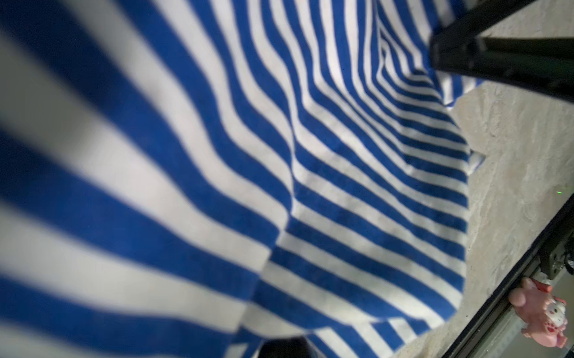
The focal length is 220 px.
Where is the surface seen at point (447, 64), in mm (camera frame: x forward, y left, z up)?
(112, -77, 51)

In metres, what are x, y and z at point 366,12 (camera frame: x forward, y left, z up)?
(0.099, -0.034, 0.066)

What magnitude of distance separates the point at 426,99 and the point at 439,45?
0.076 ft

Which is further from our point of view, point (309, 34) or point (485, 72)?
point (485, 72)

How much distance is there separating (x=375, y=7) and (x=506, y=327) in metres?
0.419

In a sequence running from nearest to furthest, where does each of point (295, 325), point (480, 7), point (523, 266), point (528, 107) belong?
point (295, 325) < point (480, 7) < point (528, 107) < point (523, 266)

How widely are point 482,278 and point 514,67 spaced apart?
24.9 centimetres

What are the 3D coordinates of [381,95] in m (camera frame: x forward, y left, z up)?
(0.113, -0.046, 0.038)

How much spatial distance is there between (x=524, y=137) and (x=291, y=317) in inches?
10.79

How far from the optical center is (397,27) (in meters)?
0.112

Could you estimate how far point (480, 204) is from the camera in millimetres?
216

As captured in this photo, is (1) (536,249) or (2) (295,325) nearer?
(2) (295,325)

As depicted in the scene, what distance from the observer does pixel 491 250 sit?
0.814ft

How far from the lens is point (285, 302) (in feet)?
0.272

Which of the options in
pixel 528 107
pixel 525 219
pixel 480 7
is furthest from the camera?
pixel 525 219

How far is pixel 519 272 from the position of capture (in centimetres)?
29.0

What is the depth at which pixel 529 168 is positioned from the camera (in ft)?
0.779

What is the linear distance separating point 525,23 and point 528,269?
0.285 meters

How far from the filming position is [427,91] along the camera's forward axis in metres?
0.117

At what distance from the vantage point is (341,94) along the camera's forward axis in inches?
3.94

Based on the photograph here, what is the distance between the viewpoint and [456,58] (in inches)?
4.29

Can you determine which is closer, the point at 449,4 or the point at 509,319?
the point at 449,4
